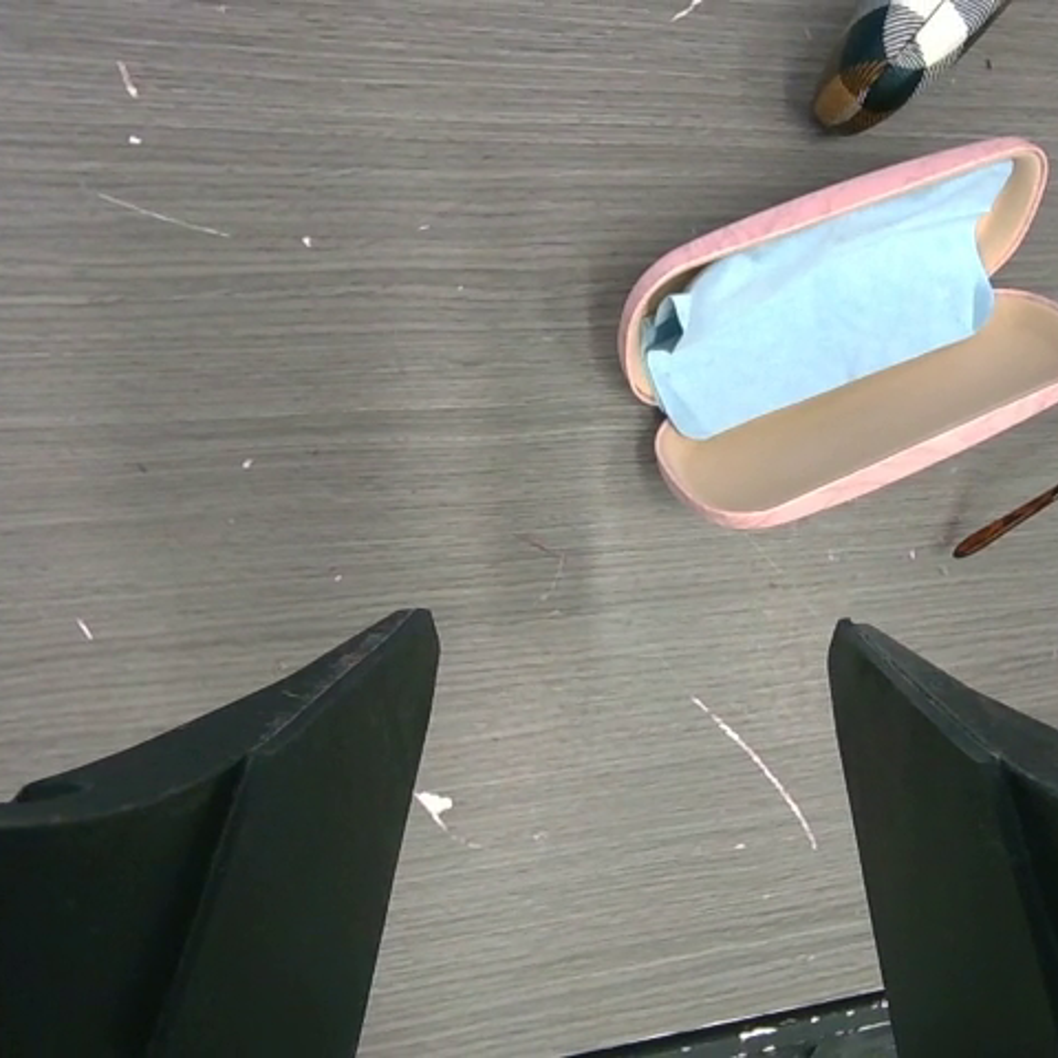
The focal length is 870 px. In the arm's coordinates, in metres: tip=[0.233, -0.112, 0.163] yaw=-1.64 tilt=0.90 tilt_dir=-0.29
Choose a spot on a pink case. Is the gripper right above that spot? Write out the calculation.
Pink case: pixel (829, 450)
Going straight down, the gripper lands at: (518, 577)
Offset right in the picture ≈ 0.095 m
Offset up in the picture ≈ 0.043 m
Picture right, in the arm's axes = (cos(yaw), sin(yaw)) = (cos(-1.64), sin(-1.64)) = (-0.069, -0.998)
Picture up, in the arm's axes = (-sin(yaw), cos(yaw)) = (0.998, -0.069)
Move = offset right × picture right + offset up × picture up = 0.095 × (-0.069, -0.998) + 0.043 × (0.998, -0.069) = (0.036, -0.098) m
Target = tip + move = (0.233, -0.112) + (0.036, -0.098) = (0.269, -0.210) m
Length of the move = √(0.036² + (-0.098)²) = 0.104 m
Lined up (within 0.02 m)? 0.104 ≥ 0.02, so no
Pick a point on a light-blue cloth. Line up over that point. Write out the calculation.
Light-blue cloth: pixel (834, 303)
Going straight down, the gripper lands at: (518, 577)
Offset right in the picture ≈ 0.108 m
Offset up in the picture ≈ 0.097 m
Picture right, in the arm's axes = (cos(yaw), sin(yaw)) = (cos(-1.64), sin(-1.64)) = (-0.069, -0.998)
Picture up, in the arm's axes = (-sin(yaw), cos(yaw)) = (0.998, -0.069)
Move = offset right × picture right + offset up × picture up = 0.108 × (-0.069, -0.998) + 0.097 × (0.998, -0.069) = (0.089, -0.114) m
Target = tip + move = (0.233, -0.112) + (0.089, -0.114) = (0.322, -0.226) m
Length of the move = √(0.089² + (-0.114)²) = 0.145 m
Lined up before moving (within 0.02 m)? 0.145 ≥ 0.02, so no
